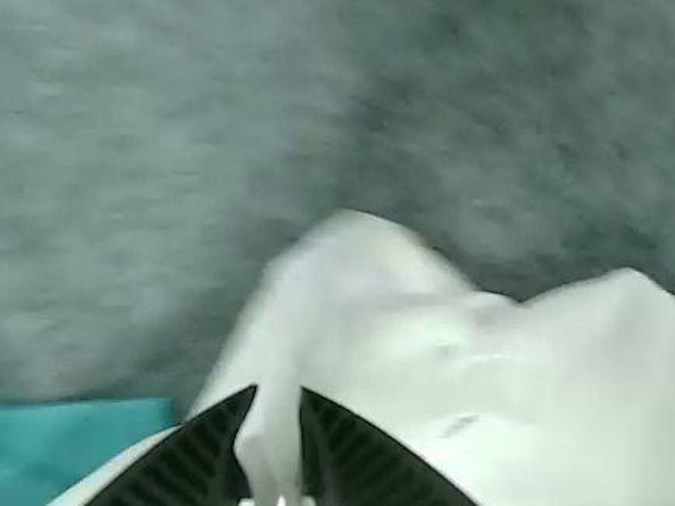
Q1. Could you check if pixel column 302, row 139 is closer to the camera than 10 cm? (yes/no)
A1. No.

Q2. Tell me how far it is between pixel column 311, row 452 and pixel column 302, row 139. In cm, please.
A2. 14.3 cm.

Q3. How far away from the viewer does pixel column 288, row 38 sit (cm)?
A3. 23.8 cm.

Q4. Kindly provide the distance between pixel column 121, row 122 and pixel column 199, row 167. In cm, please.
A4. 3.1 cm.

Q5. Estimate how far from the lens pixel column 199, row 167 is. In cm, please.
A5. 24.4 cm.

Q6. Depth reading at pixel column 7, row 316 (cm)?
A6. 25.3 cm.

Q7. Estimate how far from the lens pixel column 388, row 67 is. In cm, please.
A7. 23.6 cm.

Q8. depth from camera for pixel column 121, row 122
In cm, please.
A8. 24.5 cm.

